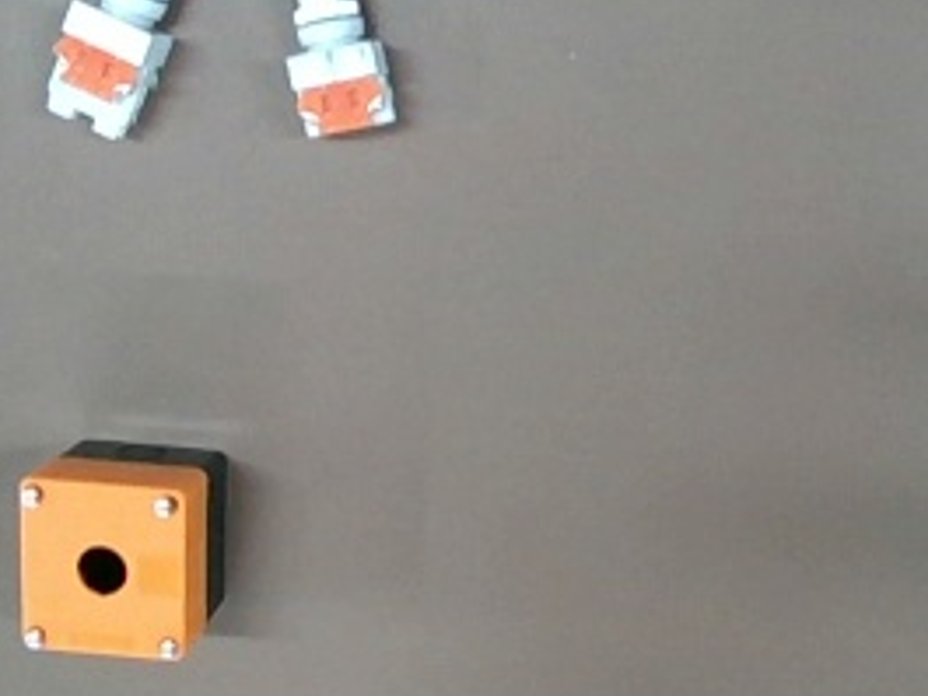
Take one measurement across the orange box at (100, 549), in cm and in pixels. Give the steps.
Physical span ≈ 8.4 cm
Endpoints: (23, 546), (222, 554)
Span in the image = sqrt((222 - 23)^2 + (554 - 546)^2) = 199 px
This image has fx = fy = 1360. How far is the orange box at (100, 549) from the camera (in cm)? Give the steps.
Depth = focal length * physical span / span in the image = 1360 * 8.4 / 199 = 57.4 cm
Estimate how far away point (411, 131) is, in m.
0.593
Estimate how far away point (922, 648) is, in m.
0.629
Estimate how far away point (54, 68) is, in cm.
59.5
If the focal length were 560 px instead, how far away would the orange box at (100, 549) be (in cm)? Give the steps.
Depth = focal length * physical span / span in the image = 560 * 8.4 / 199 = 23.6 cm
